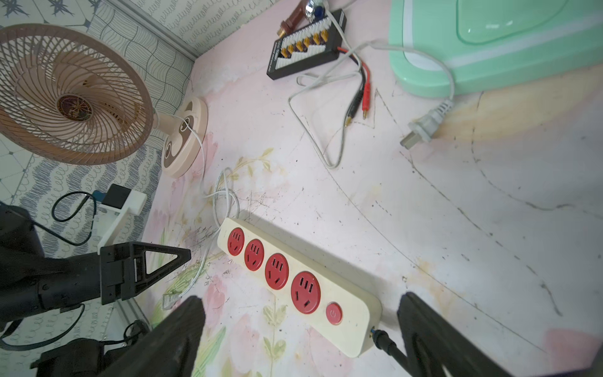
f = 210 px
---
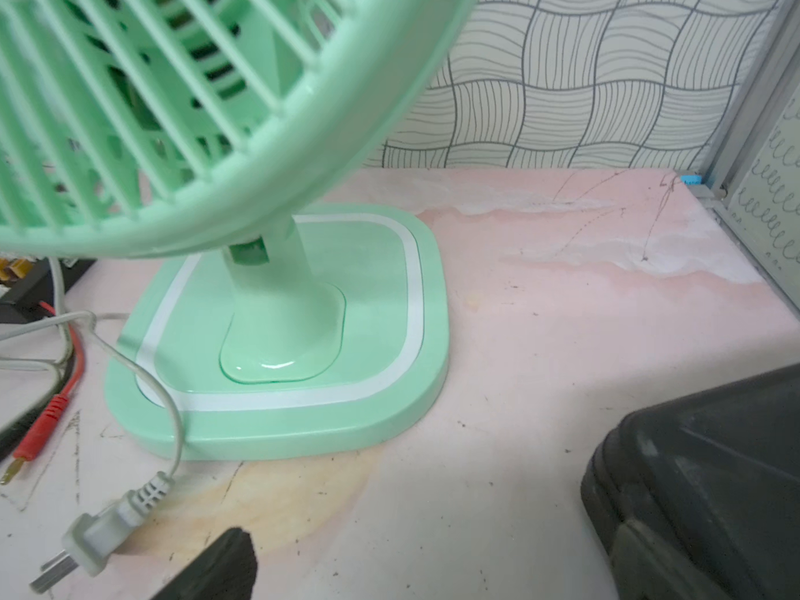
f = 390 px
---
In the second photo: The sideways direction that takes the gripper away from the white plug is right.
